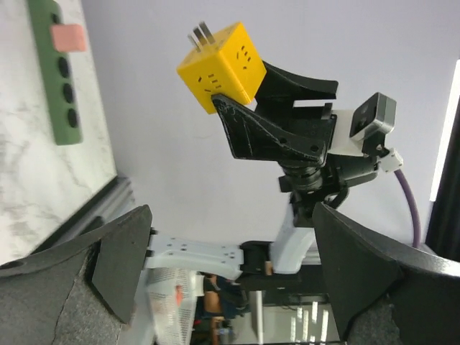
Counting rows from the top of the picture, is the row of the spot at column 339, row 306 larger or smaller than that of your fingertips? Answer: Larger
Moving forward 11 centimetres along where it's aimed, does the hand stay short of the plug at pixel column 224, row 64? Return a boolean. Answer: True
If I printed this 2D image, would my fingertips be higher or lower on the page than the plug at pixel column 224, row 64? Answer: Lower
